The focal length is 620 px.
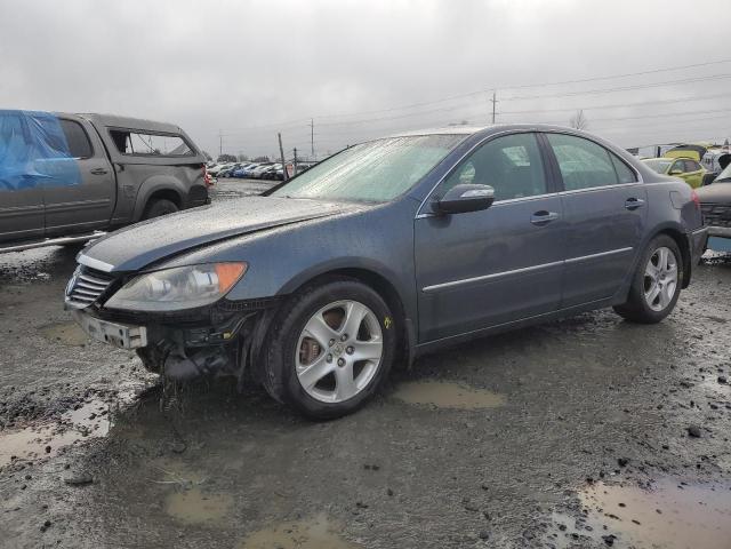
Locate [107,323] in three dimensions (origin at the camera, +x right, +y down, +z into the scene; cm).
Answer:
(-124, 23, 300)

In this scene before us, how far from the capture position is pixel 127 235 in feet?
11.6

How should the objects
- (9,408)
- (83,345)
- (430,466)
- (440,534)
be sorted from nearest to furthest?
(440,534) → (430,466) → (9,408) → (83,345)

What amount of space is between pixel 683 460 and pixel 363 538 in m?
1.58

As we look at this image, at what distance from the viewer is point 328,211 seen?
3424mm

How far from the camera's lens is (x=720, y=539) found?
2309 millimetres

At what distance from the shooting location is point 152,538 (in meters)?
2.31

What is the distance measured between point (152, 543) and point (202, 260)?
48.6 inches

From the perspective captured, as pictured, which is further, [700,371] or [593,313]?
[593,313]

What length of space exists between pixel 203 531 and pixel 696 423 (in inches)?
98.7

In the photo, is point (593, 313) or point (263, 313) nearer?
point (263, 313)

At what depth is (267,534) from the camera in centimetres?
232

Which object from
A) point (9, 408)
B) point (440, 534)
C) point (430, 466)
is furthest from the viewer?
point (9, 408)

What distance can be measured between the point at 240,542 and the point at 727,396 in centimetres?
288

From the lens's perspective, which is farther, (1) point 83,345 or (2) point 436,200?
(1) point 83,345

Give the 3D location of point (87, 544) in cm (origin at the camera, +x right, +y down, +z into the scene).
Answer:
(-101, 98, 226)

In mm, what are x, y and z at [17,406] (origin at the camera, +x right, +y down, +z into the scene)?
(-1959, 743, 3504)

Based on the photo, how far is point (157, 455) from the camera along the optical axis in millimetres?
2908

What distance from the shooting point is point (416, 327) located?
137 inches

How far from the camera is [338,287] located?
10.3 feet

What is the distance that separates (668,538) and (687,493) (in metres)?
0.37

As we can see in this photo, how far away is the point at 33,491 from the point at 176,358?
80 centimetres

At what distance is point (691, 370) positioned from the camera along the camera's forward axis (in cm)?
402
